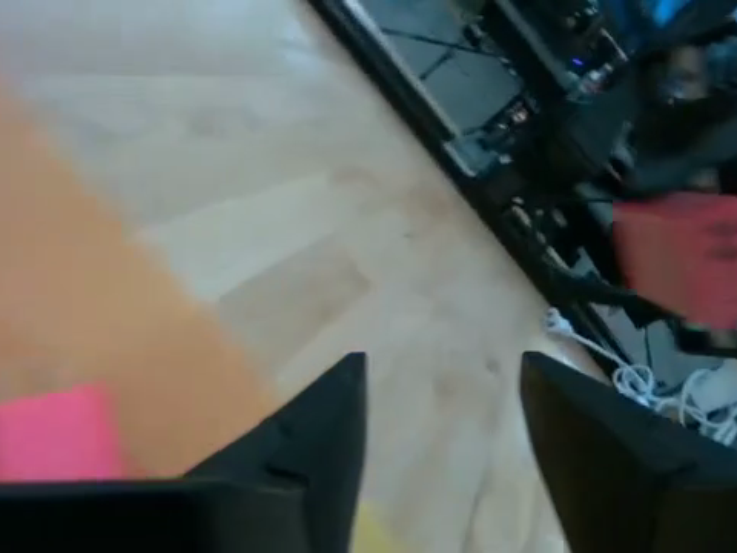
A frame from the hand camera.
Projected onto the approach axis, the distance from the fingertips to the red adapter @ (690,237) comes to 10.7 centimeters.
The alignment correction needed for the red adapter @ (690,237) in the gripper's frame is 11.4 centimeters right and 0.2 centimeters up.
